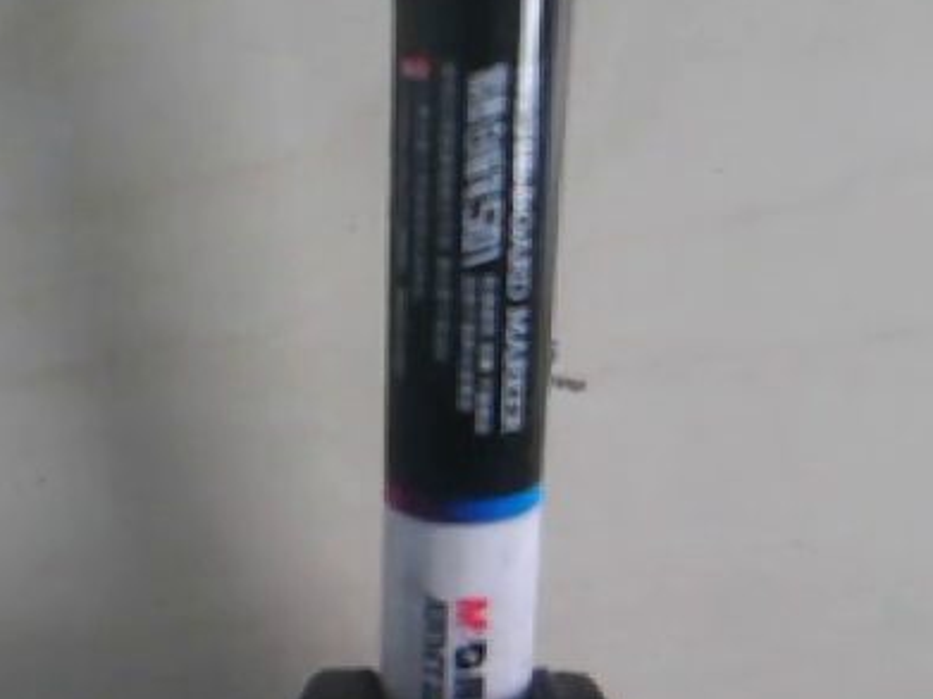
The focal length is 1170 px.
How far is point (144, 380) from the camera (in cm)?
12.9
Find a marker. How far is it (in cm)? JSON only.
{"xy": [480, 58], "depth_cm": 8.7}
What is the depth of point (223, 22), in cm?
12.0
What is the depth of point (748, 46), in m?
0.122
